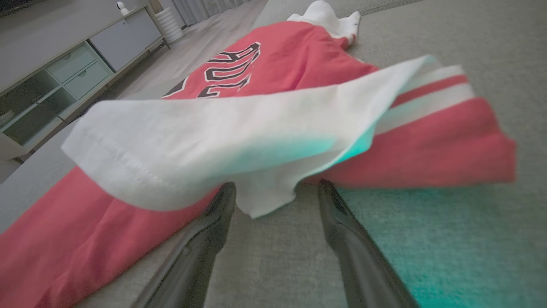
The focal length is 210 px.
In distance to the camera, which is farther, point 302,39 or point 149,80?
point 149,80

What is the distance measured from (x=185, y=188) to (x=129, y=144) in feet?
0.105

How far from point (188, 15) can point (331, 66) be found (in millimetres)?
4026

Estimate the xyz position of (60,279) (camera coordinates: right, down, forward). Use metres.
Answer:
(-0.118, 0.060, 0.110)

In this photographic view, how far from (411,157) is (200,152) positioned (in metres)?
0.080

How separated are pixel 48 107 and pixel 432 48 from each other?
90.49 inches

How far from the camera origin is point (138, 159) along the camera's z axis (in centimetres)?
8.6

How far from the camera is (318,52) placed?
0.122 metres

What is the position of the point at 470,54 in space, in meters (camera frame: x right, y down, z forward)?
(0.123, -0.073, 0.126)

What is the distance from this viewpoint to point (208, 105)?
100 mm

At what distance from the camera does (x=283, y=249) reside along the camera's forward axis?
0.092 m

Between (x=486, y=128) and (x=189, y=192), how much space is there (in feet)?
0.356

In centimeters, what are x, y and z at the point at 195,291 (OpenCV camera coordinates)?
(-2.5, 3.7, 6.5)

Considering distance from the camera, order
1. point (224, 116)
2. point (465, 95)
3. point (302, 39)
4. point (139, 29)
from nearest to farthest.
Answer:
1. point (465, 95)
2. point (224, 116)
3. point (302, 39)
4. point (139, 29)

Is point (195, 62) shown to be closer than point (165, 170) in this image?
No

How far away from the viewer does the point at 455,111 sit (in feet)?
0.228

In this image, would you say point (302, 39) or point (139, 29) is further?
point (139, 29)

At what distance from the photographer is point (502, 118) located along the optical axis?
0.093 meters

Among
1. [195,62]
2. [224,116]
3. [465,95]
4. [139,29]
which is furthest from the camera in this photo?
[139,29]

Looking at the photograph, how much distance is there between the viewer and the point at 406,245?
0.078m

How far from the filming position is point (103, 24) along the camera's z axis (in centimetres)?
205.1

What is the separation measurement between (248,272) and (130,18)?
294.0cm

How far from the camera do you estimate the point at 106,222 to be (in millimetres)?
116
